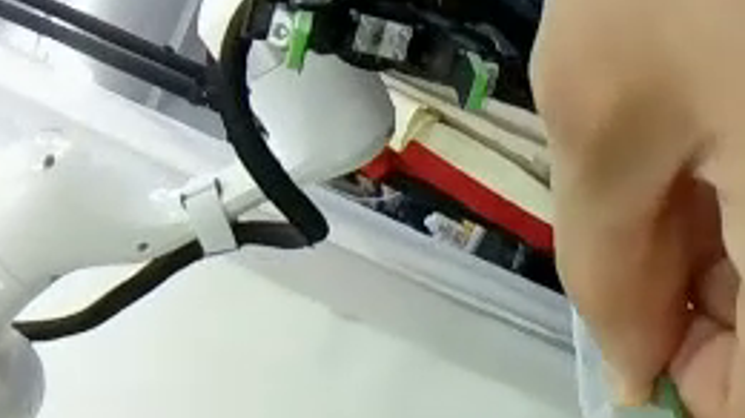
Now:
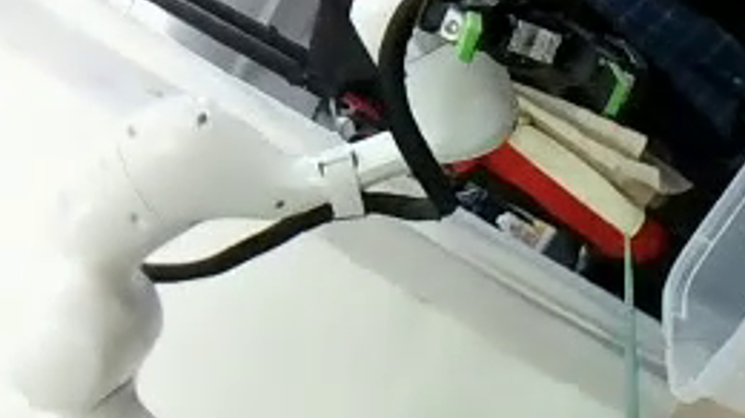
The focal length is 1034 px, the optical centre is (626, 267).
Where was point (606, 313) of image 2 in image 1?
[549, 311]
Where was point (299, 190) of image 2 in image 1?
[162, 228]
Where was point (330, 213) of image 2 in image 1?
[200, 249]
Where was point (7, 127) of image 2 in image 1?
out of view
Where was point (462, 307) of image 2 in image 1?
[390, 319]
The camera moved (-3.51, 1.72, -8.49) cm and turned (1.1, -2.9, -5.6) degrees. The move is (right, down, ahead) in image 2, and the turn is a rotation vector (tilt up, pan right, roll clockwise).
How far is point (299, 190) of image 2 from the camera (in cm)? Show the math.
Same point in image 1: (162, 228)
Lens distortion: too large to triangulate
Depth by eye ≈ 80.8 cm
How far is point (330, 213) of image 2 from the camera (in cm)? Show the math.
Same point in image 1: (200, 249)
Lens distortion: too large to triangulate
Depth by eye ≈ 83.9 cm
